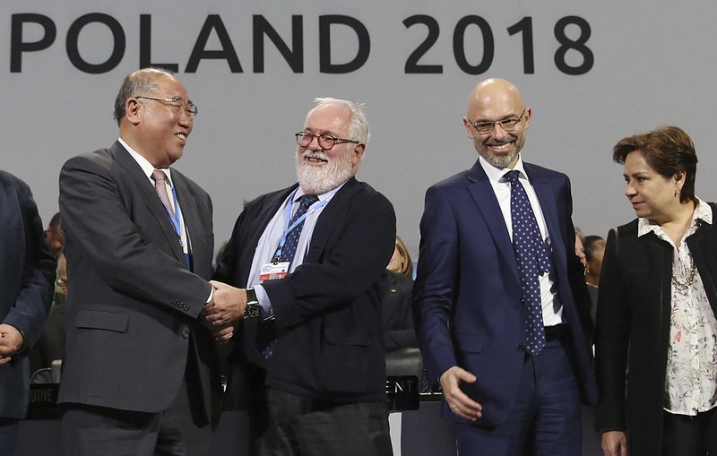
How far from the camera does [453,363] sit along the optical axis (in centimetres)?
251

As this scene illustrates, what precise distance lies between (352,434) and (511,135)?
3.36ft

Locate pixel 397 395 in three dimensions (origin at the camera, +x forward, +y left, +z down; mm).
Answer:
(2797, -124, 531)

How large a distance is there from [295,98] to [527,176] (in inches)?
162

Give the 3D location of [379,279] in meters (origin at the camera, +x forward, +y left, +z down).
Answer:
(2.71, -0.06, 0.16)

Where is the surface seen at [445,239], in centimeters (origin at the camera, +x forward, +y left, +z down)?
(265, -26, 4)

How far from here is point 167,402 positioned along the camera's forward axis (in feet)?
7.55

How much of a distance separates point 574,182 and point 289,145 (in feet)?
7.15

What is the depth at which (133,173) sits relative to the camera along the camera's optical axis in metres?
2.48

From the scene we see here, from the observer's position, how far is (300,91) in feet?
21.9

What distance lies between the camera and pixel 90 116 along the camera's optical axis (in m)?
6.62

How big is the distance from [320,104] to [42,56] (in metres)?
4.40

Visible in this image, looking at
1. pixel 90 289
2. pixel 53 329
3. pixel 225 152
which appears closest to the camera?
pixel 90 289

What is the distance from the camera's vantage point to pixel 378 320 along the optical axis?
2.65m

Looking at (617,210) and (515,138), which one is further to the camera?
(617,210)

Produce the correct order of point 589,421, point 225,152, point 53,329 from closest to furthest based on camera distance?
point 589,421, point 53,329, point 225,152

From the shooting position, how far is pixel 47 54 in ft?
21.7

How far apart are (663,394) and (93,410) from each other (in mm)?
1593

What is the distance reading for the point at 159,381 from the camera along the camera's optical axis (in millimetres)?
2309

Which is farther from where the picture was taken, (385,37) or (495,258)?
(385,37)

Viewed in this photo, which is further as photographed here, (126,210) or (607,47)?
(607,47)

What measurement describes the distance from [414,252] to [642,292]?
3.96 m

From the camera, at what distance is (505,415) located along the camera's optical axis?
8.24ft
